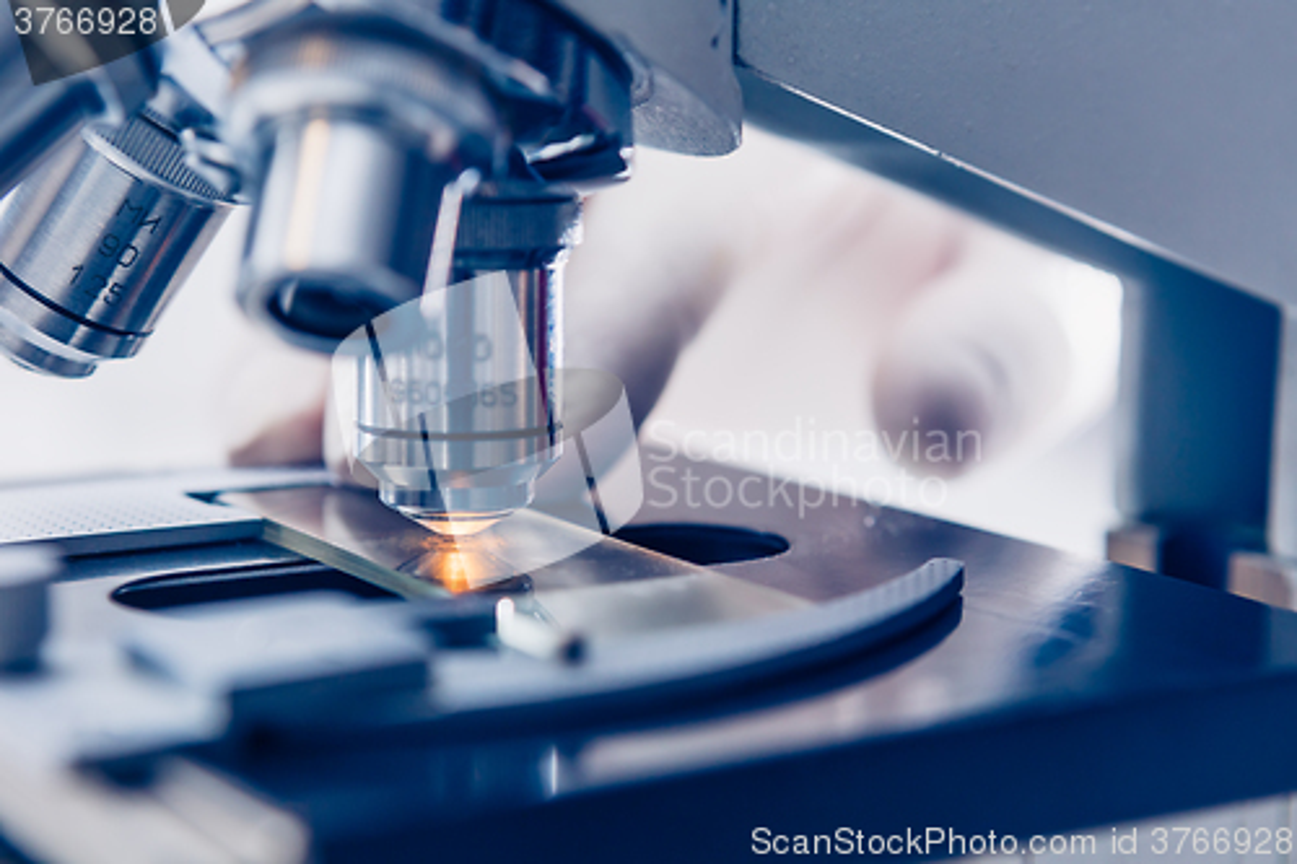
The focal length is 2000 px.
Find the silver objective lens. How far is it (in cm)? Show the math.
Location: (473, 369)
Edges: (424, 522), (535, 190)
Size in pixels = √((535 − 424)² + (522 − 190)²) = 350 px
Actual size ≈ 3.9 cm
Distance from the camera = focal length × actual size ÷ size in pixels = 2000 × 3.9 ÷ 350 = 22.3 cm
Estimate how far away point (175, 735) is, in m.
0.183
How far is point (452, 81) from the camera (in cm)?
18.7
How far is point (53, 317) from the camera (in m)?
0.225
